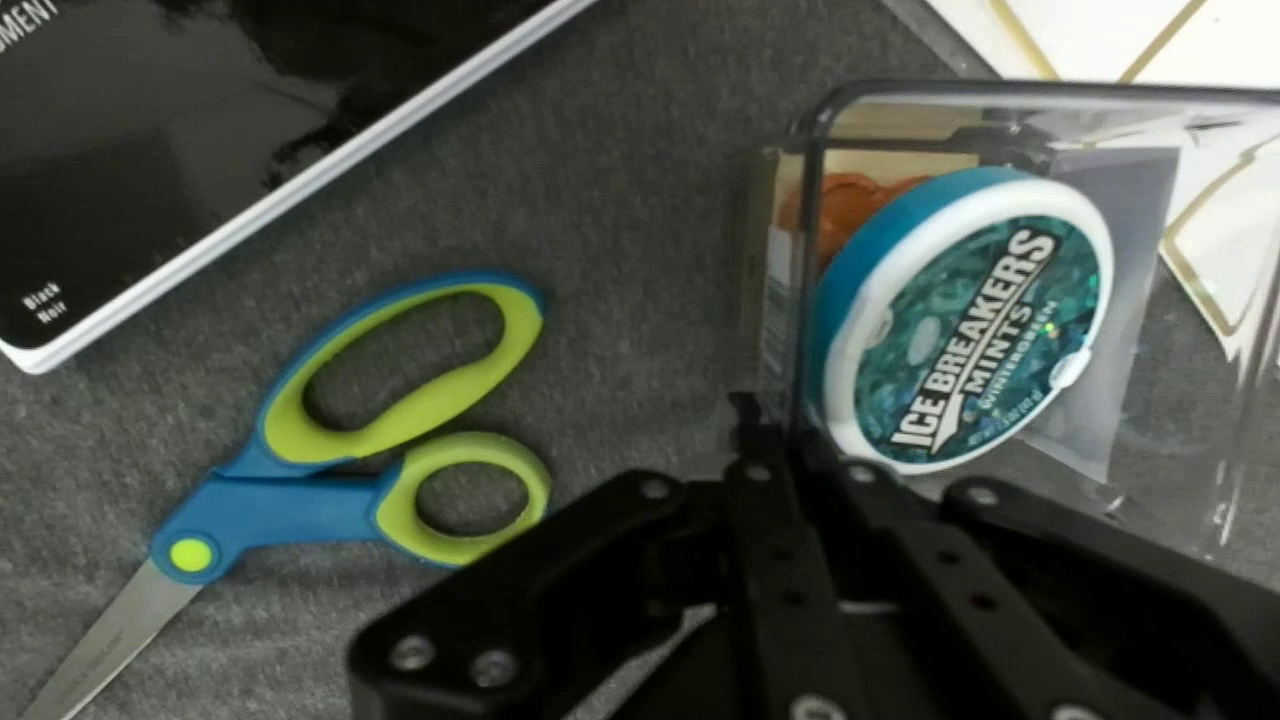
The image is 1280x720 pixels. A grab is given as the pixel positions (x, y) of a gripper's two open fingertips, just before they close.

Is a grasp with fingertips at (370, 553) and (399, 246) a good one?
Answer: Yes

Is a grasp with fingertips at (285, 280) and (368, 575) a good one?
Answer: Yes

